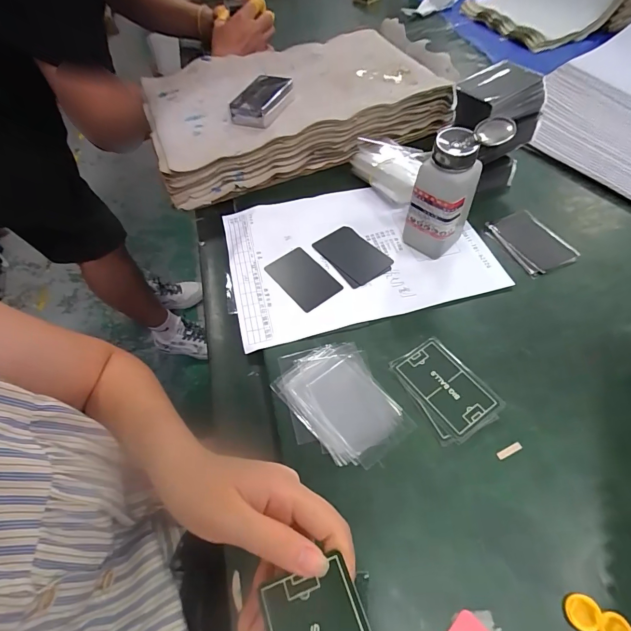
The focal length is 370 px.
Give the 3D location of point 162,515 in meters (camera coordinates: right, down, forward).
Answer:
(-0.138, 0.180, 0.333)

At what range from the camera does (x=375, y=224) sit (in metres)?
0.469

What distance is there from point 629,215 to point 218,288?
507 millimetres

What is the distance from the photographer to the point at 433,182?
366mm

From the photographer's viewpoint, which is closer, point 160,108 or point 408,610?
point 408,610

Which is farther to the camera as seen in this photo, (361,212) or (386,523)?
(361,212)

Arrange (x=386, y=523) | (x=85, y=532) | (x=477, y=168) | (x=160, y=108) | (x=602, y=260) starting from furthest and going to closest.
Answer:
(x=160, y=108) > (x=602, y=260) > (x=477, y=168) > (x=386, y=523) > (x=85, y=532)

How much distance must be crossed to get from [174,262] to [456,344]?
1413 mm

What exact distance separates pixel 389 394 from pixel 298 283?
0.527 ft

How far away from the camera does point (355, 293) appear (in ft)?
1.346

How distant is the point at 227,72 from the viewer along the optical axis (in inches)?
22.55

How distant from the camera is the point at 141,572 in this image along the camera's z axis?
285 millimetres

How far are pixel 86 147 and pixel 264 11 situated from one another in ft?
5.275

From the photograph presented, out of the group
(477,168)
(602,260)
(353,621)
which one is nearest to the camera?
(353,621)

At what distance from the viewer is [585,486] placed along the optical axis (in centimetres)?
29.0

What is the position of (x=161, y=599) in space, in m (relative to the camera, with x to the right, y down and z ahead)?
(-0.118, 0.218, 0.285)

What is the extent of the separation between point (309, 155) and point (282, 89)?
10.0cm

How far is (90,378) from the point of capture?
0.333m

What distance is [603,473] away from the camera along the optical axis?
29.5 cm

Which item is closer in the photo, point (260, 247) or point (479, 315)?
point (479, 315)

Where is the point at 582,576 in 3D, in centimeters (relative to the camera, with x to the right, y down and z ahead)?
(18.5, 18.1, 25.7)

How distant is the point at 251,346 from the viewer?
0.377 m

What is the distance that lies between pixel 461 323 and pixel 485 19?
842 mm
